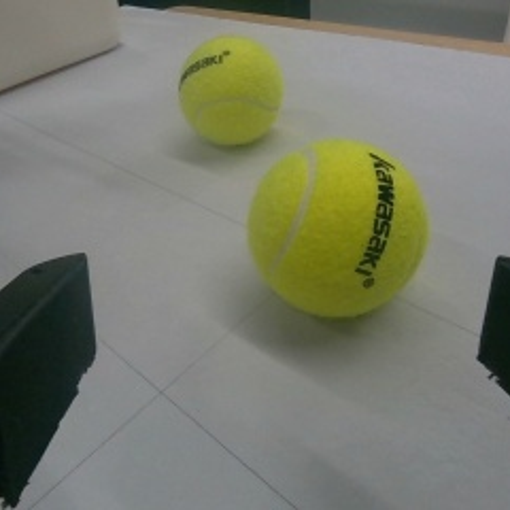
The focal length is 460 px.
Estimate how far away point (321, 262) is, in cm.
15.3
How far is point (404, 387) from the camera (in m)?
0.161
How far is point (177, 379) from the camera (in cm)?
17.2
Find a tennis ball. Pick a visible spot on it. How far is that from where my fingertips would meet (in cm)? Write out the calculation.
Where the fingertips would meet: pixel (280, 281), depth ~ 11.2 cm
Tennis ball: pixel (336, 219), depth ~ 14.9 cm
Forward = object depth - fingertip depth = 14.9 - 11.2 = 3.7 cm
Right of the fingertips ~ 2.1 cm
Down from the fingertips ~ -1.8 cm
Straight-line distance = sqrt(forward**2 + right**2 + down**2) = sqrt(3.7**2 + 2.1**2 + (-1.8)**2) = 4.6 cm
